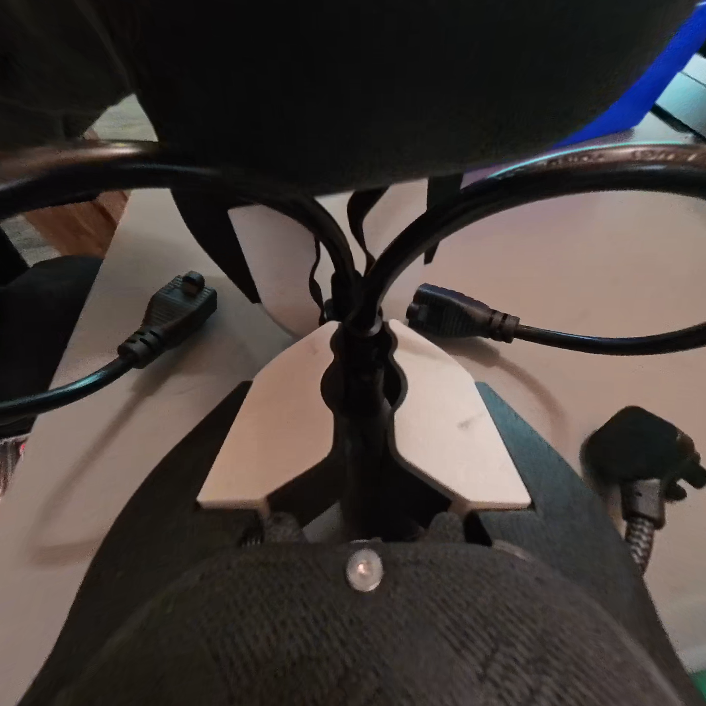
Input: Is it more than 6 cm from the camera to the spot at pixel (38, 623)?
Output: Yes
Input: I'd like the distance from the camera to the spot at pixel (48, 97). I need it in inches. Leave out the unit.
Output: 6
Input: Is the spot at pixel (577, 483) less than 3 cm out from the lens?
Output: No
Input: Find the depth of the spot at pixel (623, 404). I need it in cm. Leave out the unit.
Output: 18
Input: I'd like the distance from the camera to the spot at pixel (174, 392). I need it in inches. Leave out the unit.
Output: 8
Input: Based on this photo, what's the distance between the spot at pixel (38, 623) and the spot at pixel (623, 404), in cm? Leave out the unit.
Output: 31
